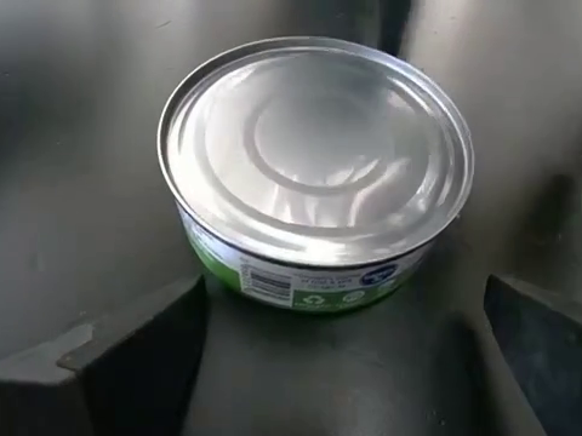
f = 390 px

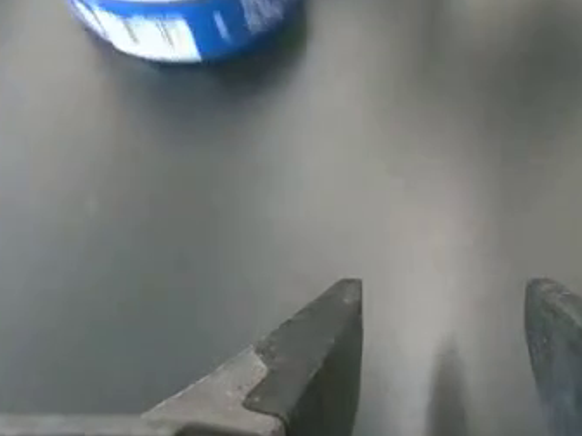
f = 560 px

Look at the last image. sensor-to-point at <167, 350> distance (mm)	165
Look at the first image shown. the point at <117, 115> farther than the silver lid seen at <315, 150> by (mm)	51
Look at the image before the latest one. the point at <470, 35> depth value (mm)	200
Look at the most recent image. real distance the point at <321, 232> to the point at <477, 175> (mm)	53
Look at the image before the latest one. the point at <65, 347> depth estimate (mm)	66
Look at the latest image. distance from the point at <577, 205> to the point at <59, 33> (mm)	182
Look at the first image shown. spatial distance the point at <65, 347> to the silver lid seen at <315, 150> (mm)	68
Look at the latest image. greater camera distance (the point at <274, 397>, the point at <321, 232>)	point at <321, 232>
